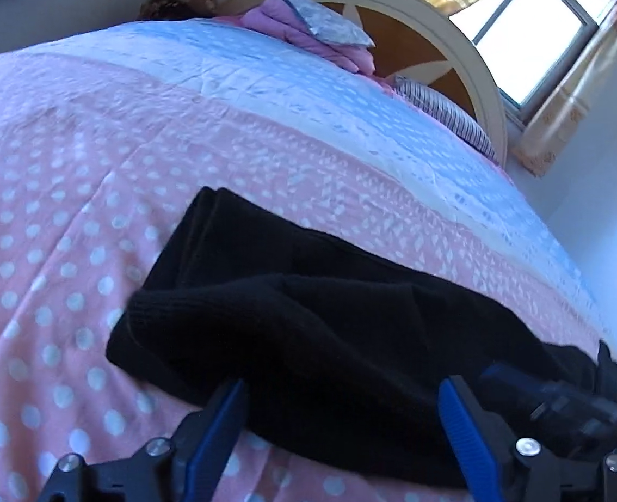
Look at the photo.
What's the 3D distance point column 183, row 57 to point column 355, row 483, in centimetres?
roughly 58.0 centimetres

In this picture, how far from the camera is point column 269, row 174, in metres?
roughly 0.289 metres

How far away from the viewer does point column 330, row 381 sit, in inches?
roughly 5.2 inches

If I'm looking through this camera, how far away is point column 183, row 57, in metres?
roughly 0.449 metres

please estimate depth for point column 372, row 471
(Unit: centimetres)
roughly 13.0 centimetres

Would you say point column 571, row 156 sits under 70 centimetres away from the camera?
no

